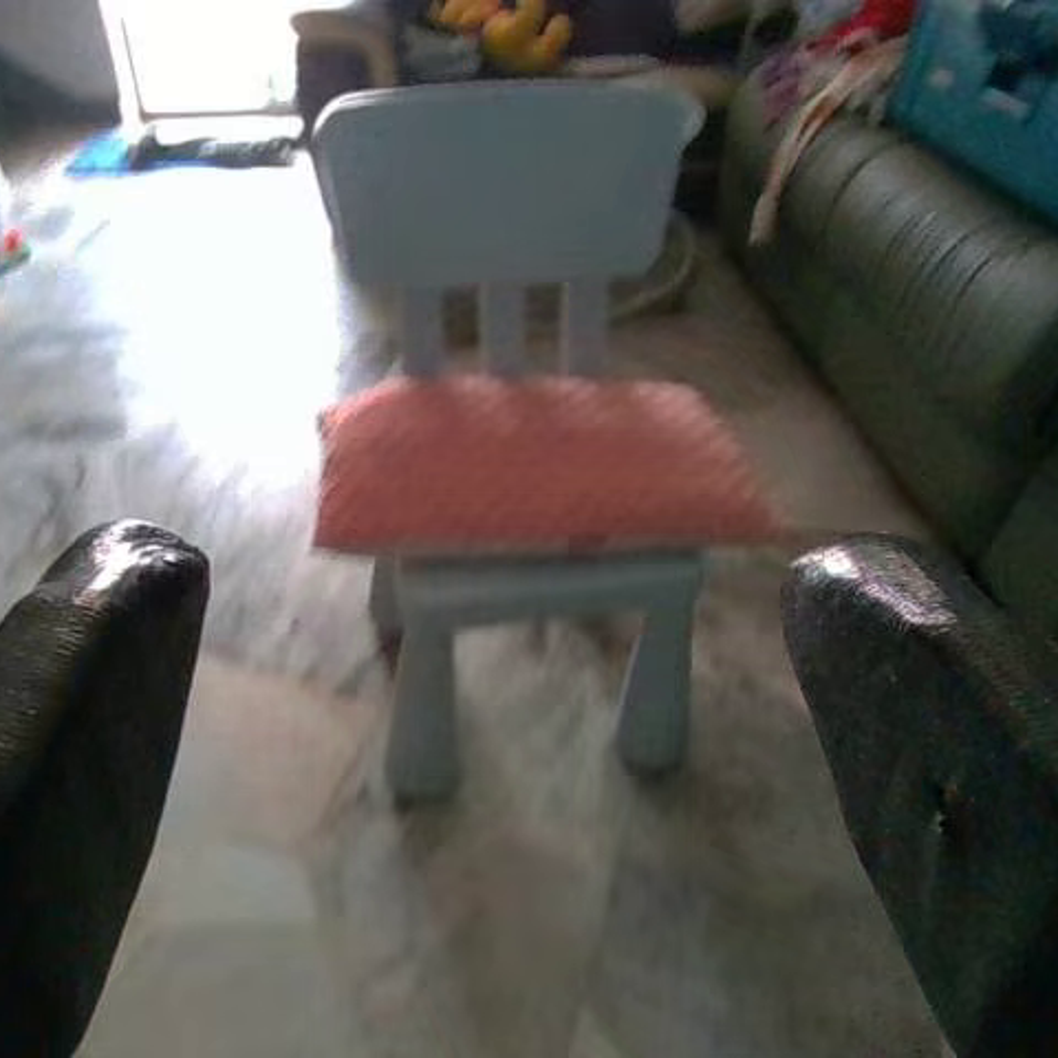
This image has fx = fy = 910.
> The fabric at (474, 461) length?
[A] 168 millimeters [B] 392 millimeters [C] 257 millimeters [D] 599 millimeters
[B]
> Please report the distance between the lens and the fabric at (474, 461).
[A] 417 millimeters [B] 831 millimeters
[B]
